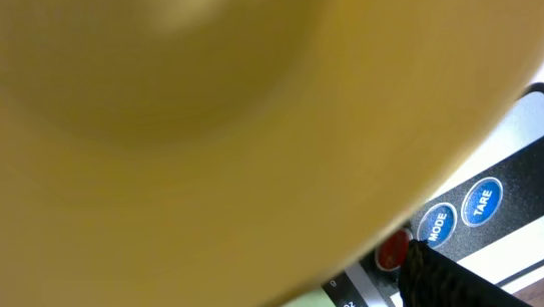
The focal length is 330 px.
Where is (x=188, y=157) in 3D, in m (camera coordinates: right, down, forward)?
(-0.016, 0.001, 0.061)

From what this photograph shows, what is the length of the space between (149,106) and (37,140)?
23mm

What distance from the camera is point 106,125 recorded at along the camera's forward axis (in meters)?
0.07

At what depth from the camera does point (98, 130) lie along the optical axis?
0.231 ft

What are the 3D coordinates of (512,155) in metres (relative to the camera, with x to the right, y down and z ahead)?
(0.067, 0.000, 0.091)

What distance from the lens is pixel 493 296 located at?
2.48 inches

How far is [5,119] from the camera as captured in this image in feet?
0.21

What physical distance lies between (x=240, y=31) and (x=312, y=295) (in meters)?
0.08

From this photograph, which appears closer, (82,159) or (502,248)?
(82,159)

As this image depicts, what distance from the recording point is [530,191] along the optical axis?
0.310ft

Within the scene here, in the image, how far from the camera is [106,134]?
0.07 meters

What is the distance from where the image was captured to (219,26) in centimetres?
7.0

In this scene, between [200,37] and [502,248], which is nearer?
[200,37]

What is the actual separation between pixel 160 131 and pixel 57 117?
23 mm

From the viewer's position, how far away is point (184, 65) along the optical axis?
71mm

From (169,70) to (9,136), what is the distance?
0.03 m

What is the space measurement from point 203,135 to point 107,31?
32 mm

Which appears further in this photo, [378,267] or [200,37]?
[378,267]

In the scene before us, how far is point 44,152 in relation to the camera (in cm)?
6.3

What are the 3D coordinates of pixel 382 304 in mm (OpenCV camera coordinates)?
(35, 48, 103)

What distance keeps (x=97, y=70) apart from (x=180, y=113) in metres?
0.02
